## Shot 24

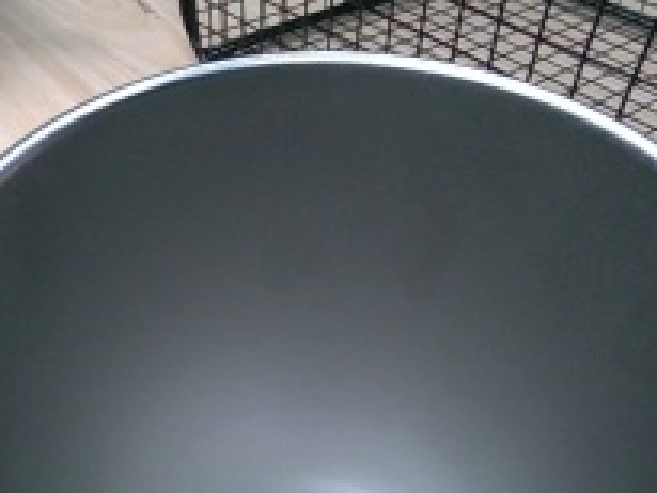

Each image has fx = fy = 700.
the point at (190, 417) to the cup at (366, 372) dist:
3.1 cm
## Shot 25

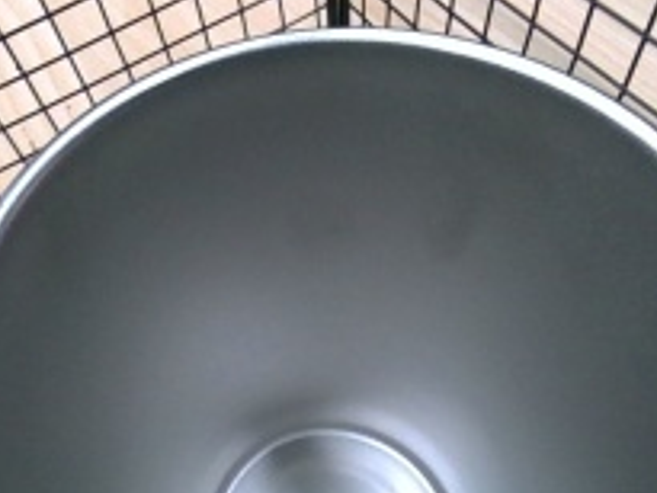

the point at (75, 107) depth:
26.6 cm
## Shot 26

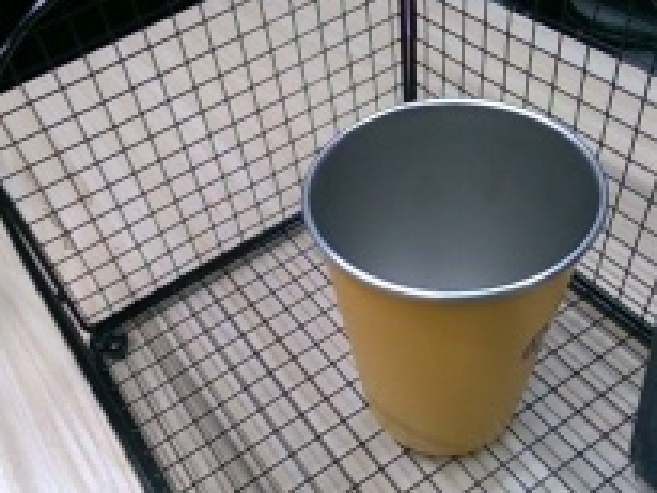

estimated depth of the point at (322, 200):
22.5 cm
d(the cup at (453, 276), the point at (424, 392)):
6.7 cm
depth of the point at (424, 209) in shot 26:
26.5 cm
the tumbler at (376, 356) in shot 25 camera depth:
12.1 cm
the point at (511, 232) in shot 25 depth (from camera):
9.4 cm
